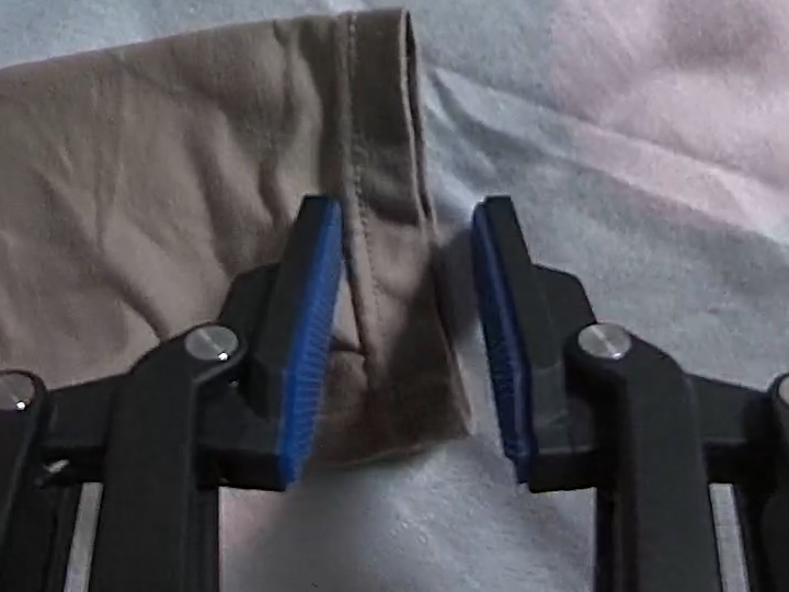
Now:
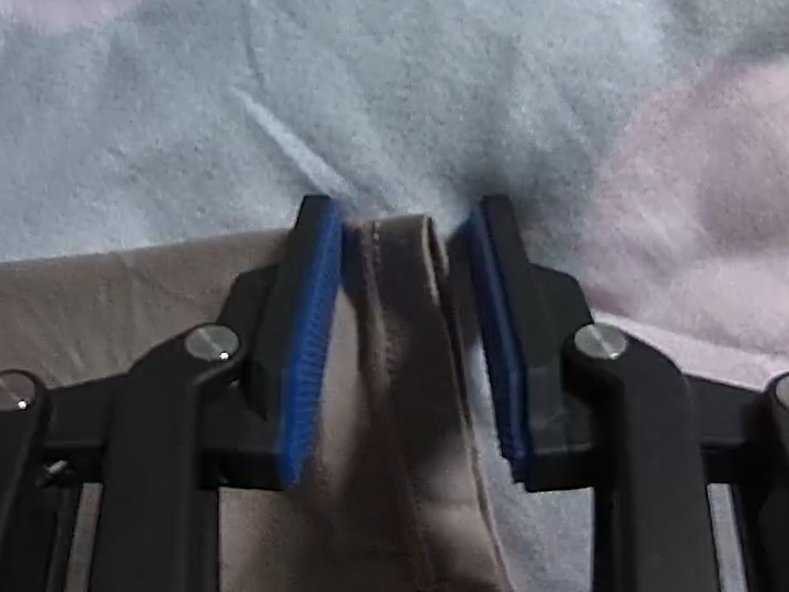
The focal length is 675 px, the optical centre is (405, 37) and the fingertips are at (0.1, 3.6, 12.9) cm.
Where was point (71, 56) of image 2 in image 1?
out of view
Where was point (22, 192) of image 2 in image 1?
[26, 4]
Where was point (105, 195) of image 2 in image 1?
out of view
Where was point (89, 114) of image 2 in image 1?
out of view
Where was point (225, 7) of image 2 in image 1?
out of view
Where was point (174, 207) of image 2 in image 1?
[168, 5]
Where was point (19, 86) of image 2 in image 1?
out of view
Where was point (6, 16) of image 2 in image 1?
out of view
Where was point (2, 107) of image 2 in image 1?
out of view
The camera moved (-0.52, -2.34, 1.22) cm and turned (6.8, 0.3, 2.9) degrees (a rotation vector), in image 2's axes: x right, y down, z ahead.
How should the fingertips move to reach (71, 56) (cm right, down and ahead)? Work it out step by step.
Same point in image 1: out of view, so can't triangulate
Depth by eye: about 15.2 cm
Right of the camera: about -8.2 cm
Down from the camera: about 0.5 cm
Offset = (right, down, depth) - fingertips = (-8.2, 0.5, 15.2) - (0.1, 3.6, 12.9) = (-8.3, -3.1, 2.3) cm
Is that point where the fingertips would close? no
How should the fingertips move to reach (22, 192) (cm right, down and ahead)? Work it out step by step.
Same point in image 1: (26, 4)
Lens distortion: too large to triangulate
Depth by eye: about 14.3 cm
Right of the camera: about -9.4 cm
Down from the camera: about 3.8 cm
Offset = (right, down, depth) - fingertips = (-9.4, 3.8, 14.3) - (0.1, 3.6, 12.9) = (-9.5, 0.2, 1.4) cm
Is that point where the fingertips would close? no
